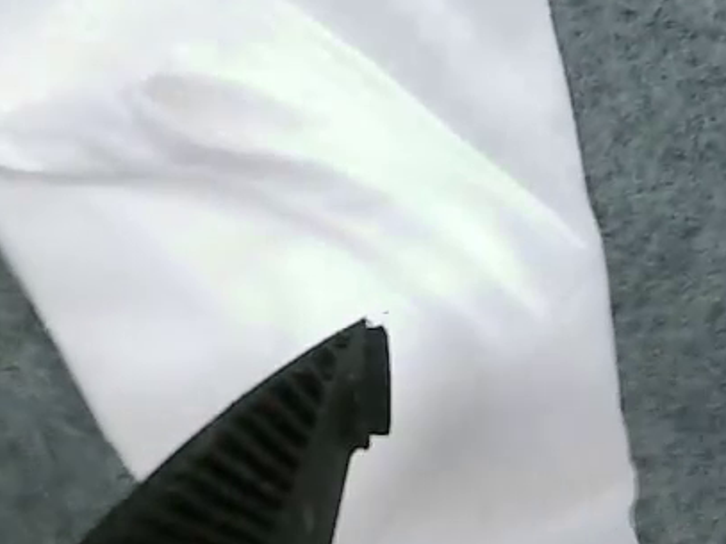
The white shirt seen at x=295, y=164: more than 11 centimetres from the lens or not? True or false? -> True
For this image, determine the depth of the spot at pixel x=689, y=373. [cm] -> 21.2 centimetres
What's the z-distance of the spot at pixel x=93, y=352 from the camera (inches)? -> 7.4 inches
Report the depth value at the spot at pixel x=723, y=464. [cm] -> 22.6 centimetres
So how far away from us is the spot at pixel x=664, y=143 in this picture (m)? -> 0.185 metres
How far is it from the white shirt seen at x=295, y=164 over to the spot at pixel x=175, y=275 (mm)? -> 37 millimetres
